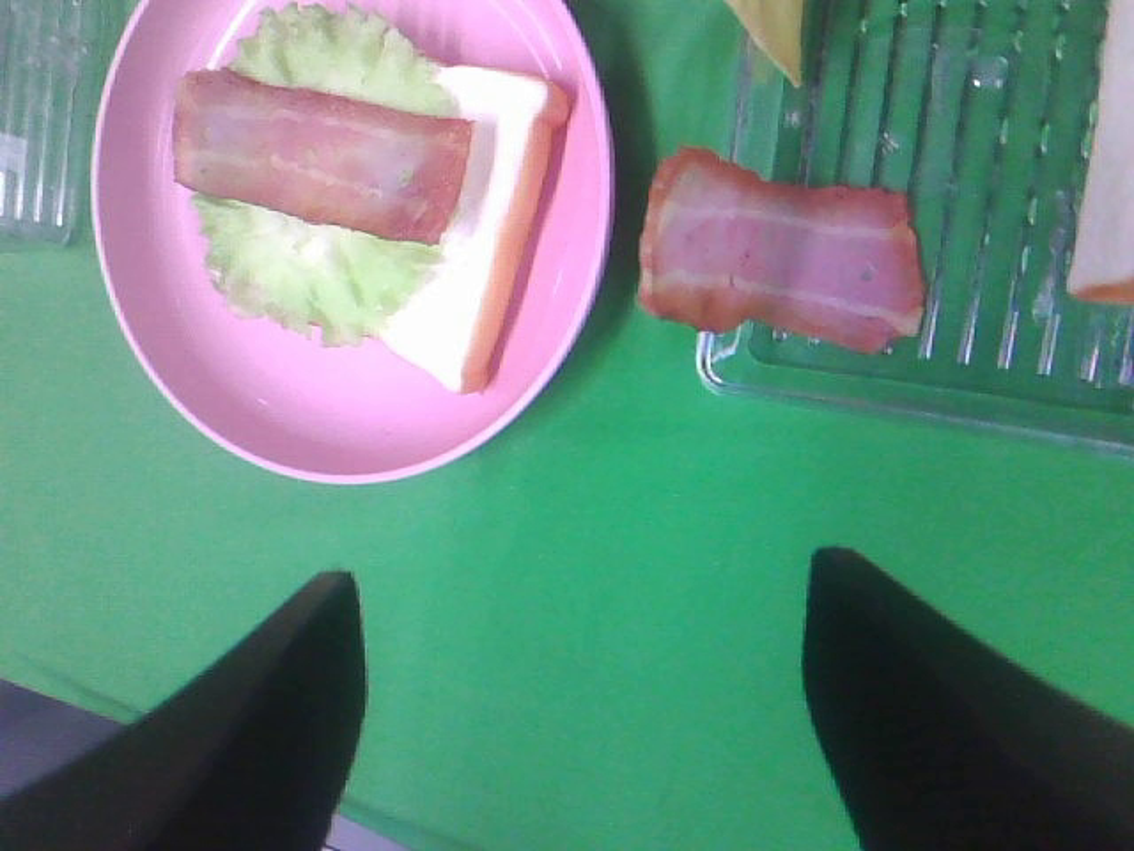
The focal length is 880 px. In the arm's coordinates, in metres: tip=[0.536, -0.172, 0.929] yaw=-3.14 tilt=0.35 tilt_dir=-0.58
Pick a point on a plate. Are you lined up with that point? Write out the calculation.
Plate: pixel (312, 412)
Spot straight below the gripper: (736, 416)
Offset right in the picture ~ -0.161 m
Offset up in the picture ~ -0.009 m
Picture right, in the arm's axes = (cos(yaw), sin(yaw)) = (cos(-3.14), sin(-3.14)) = (-1.000, -0.002)
Picture up, in the arm's axes = (-sin(yaw), cos(yaw)) = (0.002, -1.000)
Move = offset right * picture right + offset up * picture up = -0.161 * (-1.000, -0.002) + (-0.009) * (0.002, -1.000) = (0.161, 0.009) m
New position = tip + move = (0.536, -0.172) + (0.161, 0.009) = (0.697, -0.163) m
Distance to move = sqrt(0.161**2 + 0.009**2) = 0.161 m
Lined up (within 0.02 m)? 0.161 >= 0.02, so no
